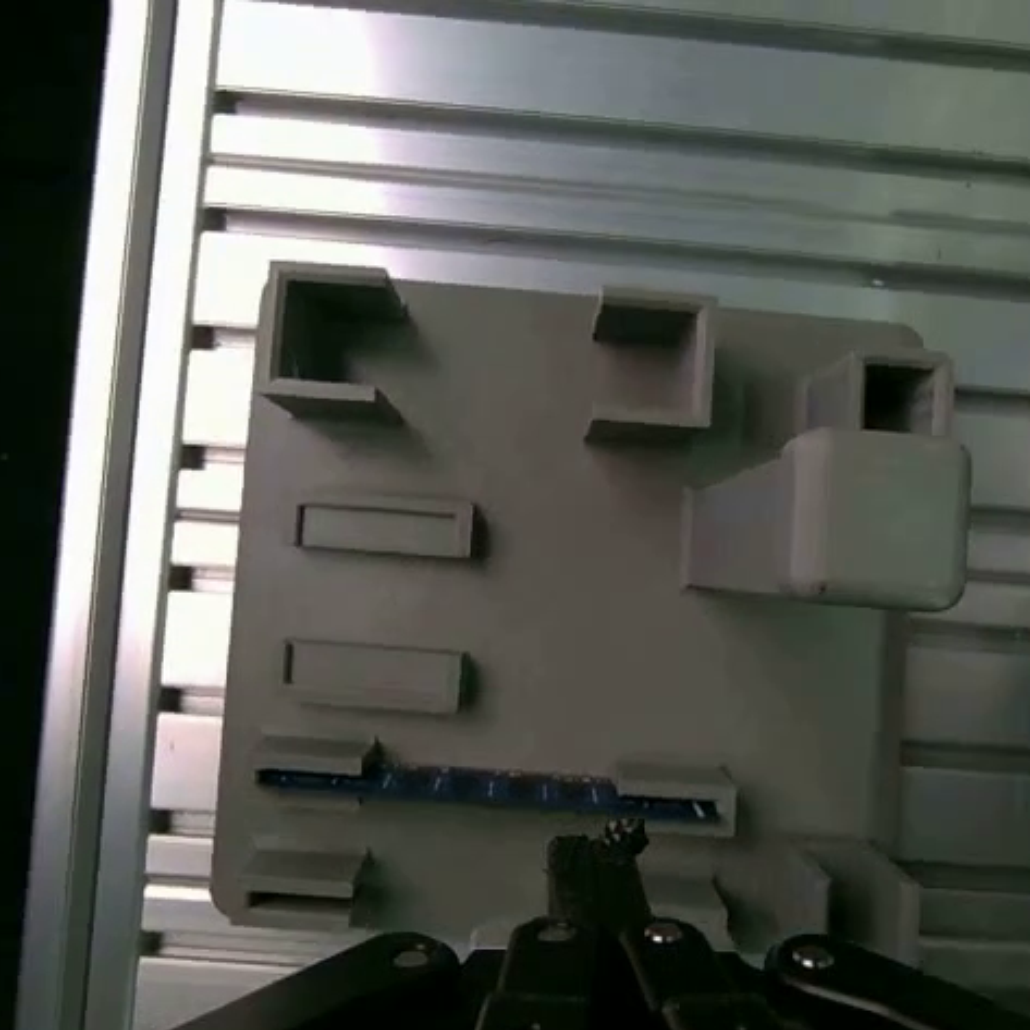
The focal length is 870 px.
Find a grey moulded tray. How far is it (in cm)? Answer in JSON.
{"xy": [484, 658], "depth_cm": 27.4}
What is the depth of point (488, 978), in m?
0.110
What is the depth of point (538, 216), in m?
0.285
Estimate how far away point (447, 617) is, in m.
0.274
